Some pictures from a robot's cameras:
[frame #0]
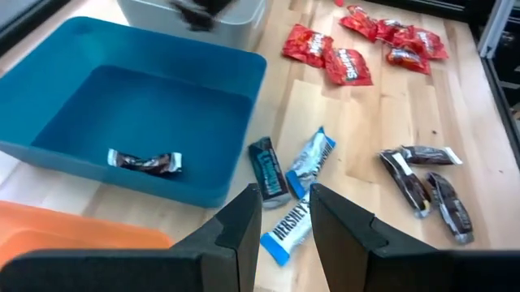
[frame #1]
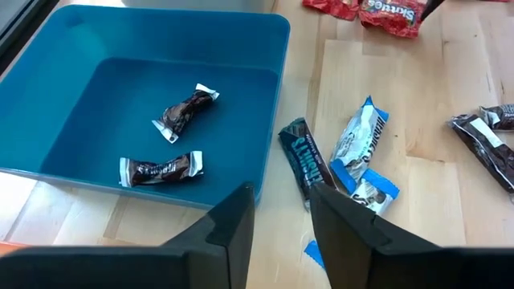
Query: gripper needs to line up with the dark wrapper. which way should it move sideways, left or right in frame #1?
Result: left
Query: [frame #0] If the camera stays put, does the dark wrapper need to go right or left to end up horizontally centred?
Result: left
